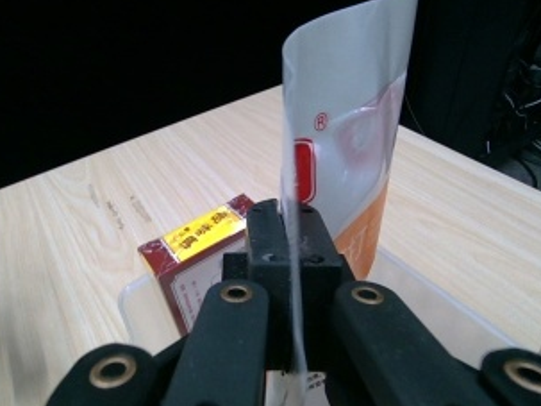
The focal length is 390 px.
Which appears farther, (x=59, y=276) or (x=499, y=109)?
(x=499, y=109)

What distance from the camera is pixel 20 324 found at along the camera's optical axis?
0.290 metres

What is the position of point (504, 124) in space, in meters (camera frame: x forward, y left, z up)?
(1.453, -0.835, 0.282)

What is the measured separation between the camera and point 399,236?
343mm

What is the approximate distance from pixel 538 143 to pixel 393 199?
5.133 feet

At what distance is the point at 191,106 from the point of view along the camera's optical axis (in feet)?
2.744

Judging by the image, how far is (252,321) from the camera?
6.3cm

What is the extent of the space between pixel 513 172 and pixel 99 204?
1.582 metres

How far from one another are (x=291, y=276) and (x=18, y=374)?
0.278 meters

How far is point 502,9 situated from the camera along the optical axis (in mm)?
1131

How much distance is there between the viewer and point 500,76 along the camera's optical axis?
1.226 metres

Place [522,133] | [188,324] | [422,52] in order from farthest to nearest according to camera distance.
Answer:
[522,133] > [422,52] > [188,324]

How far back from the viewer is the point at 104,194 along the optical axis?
0.410m

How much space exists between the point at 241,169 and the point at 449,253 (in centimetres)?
22.1

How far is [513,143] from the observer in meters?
1.511

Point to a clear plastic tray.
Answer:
(420, 296)

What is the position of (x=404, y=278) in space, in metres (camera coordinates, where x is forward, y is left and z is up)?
(0.200, -0.066, -0.038)

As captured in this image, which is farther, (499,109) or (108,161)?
(499,109)
